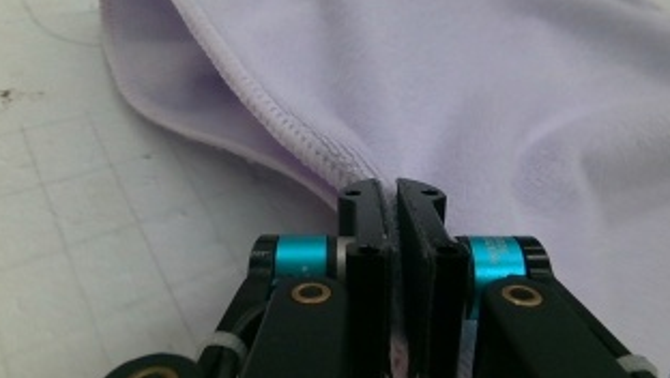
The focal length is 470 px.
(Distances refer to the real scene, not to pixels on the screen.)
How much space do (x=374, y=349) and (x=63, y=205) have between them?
105 millimetres

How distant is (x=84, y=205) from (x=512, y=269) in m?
0.119

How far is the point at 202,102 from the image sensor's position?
165 millimetres

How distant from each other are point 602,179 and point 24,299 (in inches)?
7.88

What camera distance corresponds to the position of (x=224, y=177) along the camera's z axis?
0.155m

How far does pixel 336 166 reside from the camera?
11.6 centimetres

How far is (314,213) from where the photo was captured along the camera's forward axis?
0.152 meters

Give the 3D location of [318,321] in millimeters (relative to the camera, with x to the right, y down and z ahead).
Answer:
(-2, 18, 64)

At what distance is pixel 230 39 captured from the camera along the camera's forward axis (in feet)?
0.461

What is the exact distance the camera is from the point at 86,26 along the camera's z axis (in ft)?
0.604

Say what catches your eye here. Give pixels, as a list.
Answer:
- towel (550, 91)

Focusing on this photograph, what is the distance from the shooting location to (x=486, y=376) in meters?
0.070

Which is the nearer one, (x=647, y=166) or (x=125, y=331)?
(x=125, y=331)

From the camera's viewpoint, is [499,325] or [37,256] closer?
[499,325]

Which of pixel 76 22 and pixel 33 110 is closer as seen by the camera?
pixel 33 110

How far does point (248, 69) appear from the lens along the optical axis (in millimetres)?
130

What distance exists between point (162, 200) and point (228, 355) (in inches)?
3.56

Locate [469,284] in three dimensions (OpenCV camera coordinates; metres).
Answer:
(0.023, 0.016, 0.078)
